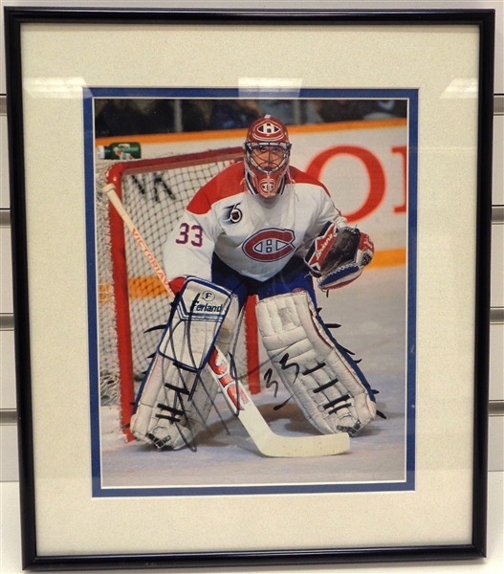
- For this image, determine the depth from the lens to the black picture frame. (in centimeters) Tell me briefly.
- 55.1 cm or so.
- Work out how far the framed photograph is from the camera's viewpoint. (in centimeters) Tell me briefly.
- Roughly 56.8 cm.
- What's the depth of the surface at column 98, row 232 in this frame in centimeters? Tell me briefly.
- That's 55.4 cm.
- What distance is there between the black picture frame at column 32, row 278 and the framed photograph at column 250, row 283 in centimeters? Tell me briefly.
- Just about 14.2 cm.
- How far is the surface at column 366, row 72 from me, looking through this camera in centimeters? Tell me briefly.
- The depth is 54.9 cm.
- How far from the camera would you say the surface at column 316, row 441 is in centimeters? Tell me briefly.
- Estimated at 56.6 cm.
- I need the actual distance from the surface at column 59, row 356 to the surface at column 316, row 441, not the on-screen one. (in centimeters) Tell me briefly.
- It's about 17.8 cm.
